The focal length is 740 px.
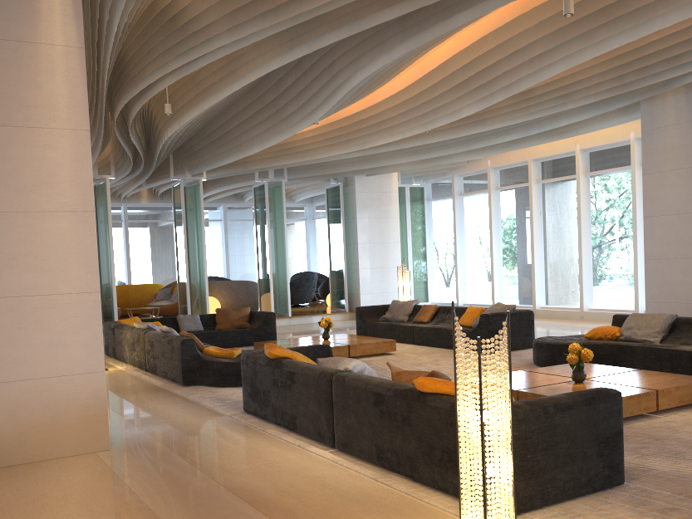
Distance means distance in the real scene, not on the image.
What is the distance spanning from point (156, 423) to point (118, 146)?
29.7ft

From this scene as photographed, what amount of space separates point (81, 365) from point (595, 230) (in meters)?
11.8

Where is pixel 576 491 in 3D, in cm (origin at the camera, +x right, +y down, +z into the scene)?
(127, 128, 398)

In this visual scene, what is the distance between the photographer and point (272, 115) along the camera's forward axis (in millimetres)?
11969

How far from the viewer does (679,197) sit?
10.3 metres

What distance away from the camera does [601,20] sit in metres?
7.45

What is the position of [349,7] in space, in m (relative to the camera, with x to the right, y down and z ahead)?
(0.03, -2.28, 6.82)

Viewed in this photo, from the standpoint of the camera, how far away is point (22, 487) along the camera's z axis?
4.87 m

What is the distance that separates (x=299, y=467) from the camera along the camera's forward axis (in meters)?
4.99

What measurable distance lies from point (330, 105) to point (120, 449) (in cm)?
585

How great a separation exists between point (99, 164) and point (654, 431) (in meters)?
14.5

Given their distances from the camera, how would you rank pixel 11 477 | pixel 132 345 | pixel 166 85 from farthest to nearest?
pixel 132 345, pixel 166 85, pixel 11 477

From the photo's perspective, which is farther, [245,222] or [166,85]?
[245,222]

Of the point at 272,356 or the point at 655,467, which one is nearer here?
the point at 655,467

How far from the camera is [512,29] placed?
8.32 m

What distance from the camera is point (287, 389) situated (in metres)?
6.02

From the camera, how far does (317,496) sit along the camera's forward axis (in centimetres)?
435

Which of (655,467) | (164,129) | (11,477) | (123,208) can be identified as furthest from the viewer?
(123,208)

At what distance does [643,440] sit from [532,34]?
16.0 feet

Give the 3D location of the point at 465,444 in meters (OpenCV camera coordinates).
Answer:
(0.53, 0.82, 3.20)

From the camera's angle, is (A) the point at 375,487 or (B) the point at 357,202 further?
(B) the point at 357,202

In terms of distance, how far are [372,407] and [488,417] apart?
182 centimetres

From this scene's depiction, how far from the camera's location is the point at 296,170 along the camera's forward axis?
17.7 m
